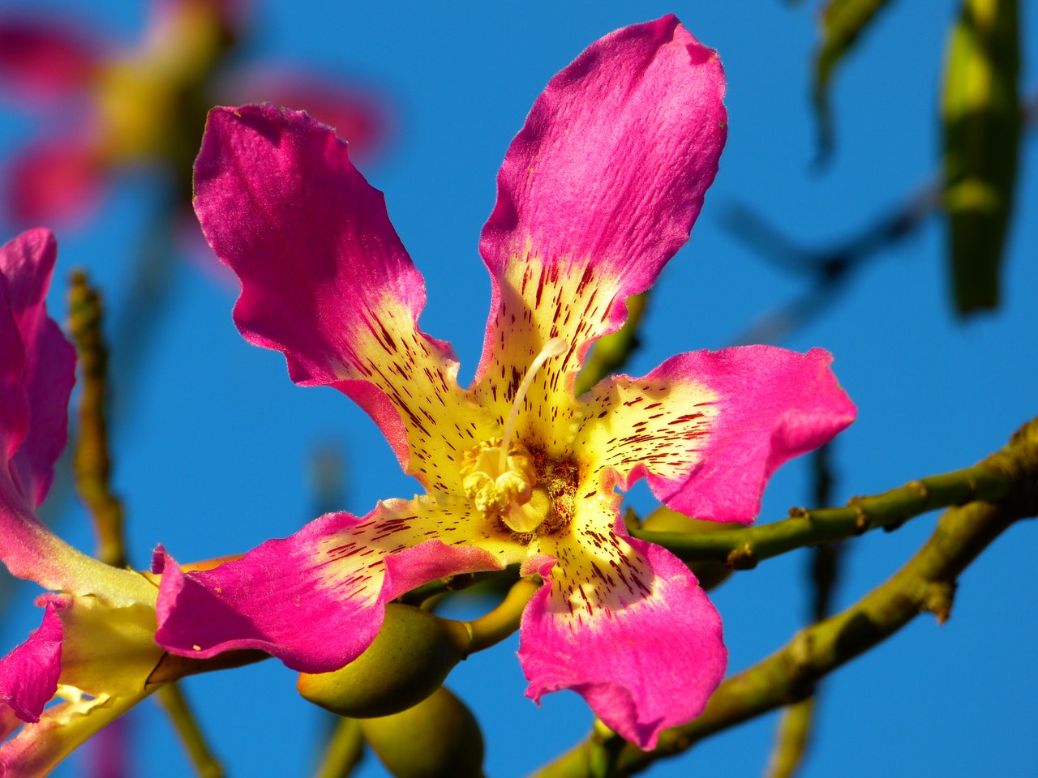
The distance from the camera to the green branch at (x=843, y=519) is 13 inches.
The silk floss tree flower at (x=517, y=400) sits 13 inches from the camera.
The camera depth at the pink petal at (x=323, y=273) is 13 inches.
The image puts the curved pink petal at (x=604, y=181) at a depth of 13 inches.
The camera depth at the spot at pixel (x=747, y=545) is 12 inches.
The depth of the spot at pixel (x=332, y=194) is 13 inches.
